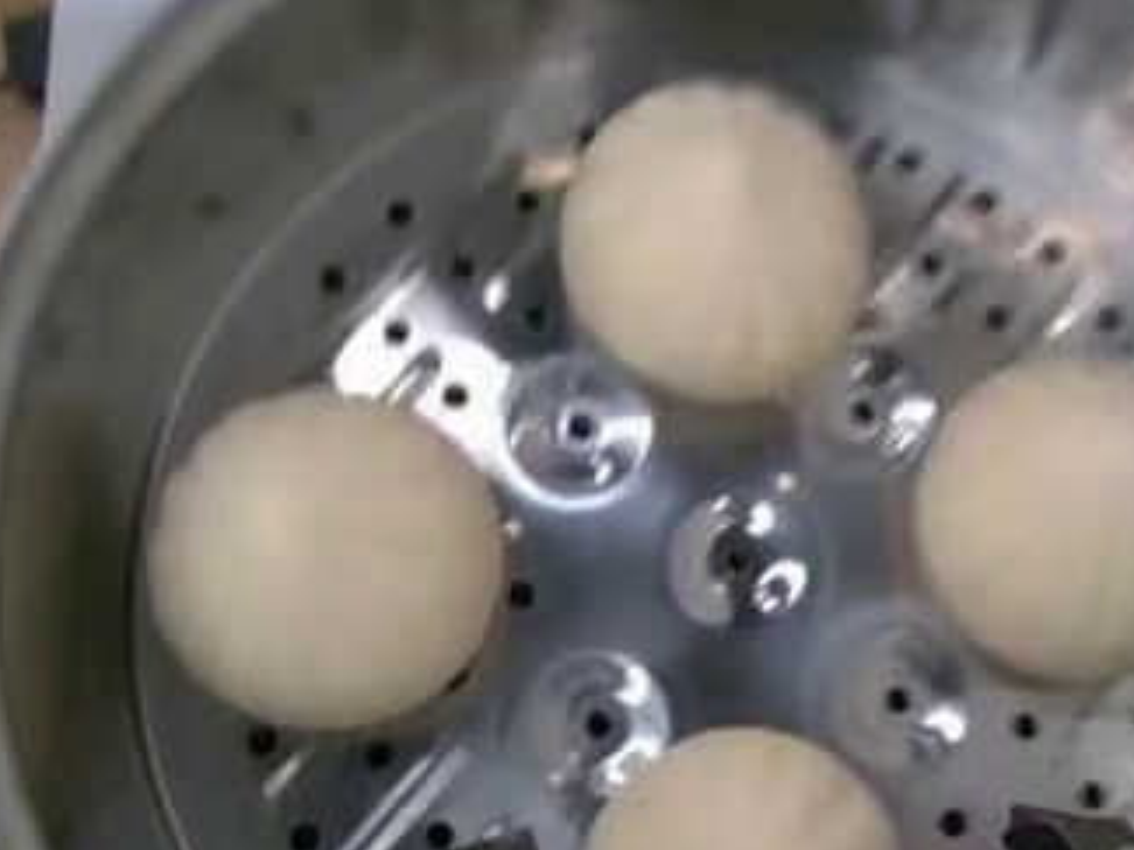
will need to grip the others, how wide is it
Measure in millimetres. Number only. 72
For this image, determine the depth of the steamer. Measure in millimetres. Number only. 229
